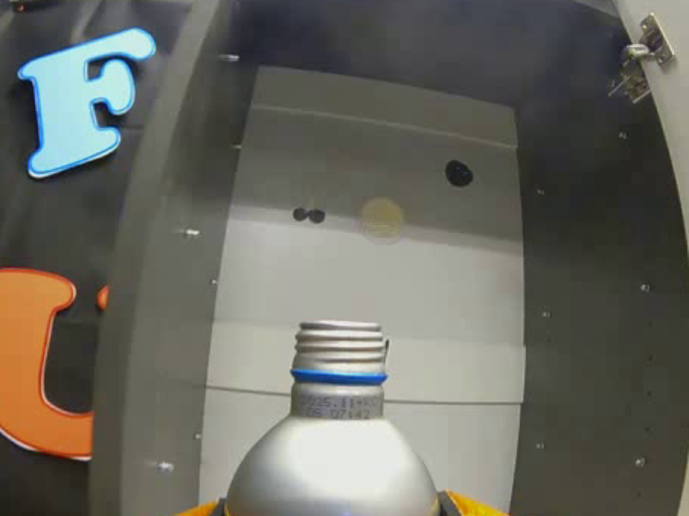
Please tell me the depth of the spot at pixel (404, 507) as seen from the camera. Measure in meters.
0.099 meters
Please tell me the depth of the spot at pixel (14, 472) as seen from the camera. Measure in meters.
0.498 meters
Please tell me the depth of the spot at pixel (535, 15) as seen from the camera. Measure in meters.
0.397 meters
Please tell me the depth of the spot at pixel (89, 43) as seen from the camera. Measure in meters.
0.765 meters
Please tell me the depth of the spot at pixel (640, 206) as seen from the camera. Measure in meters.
0.342 meters
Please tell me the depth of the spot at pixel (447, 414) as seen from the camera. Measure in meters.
0.467 meters
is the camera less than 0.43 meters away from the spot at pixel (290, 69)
no
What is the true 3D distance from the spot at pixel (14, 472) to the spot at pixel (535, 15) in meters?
0.888 meters
